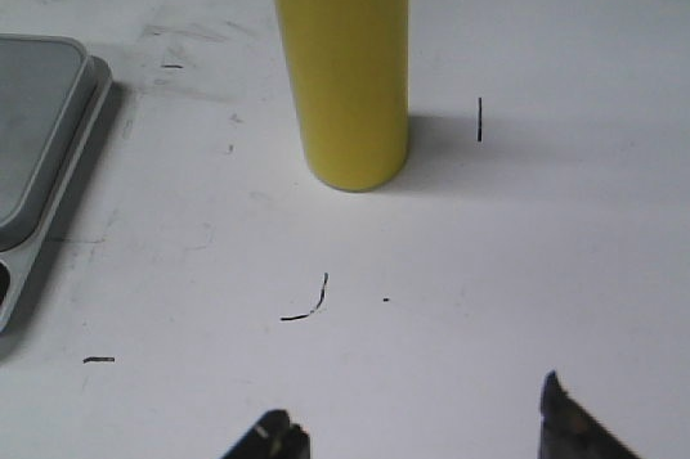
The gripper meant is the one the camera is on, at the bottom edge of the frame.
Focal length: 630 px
1. What's the horizontal offset of the cup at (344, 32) from the tool tip in this view?
A) 32 millimeters left B) 32 millimeters right
A
2. How much does the wrist need to advance for the fingertips to be even with the scale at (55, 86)?
A) 284 millimeters B) 497 millimeters
A
3. Across and up/down, how far is the scale from where the TCP is pointing?
A) 208 millimeters right / 45 millimeters up B) 208 millimeters right / 45 millimeters down C) 208 millimeters left / 45 millimeters up D) 208 millimeters left / 45 millimeters down
C
4. Along the tool's pointing axis, how far past the tip is the cup?
A) 1315 millimeters B) 701 millimeters C) 200 millimeters D) 374 millimeters
C
5. In the camera on the hand, the cup is how much up or down from the gripper center line?
A) 74 millimeters down B) 74 millimeters up
B
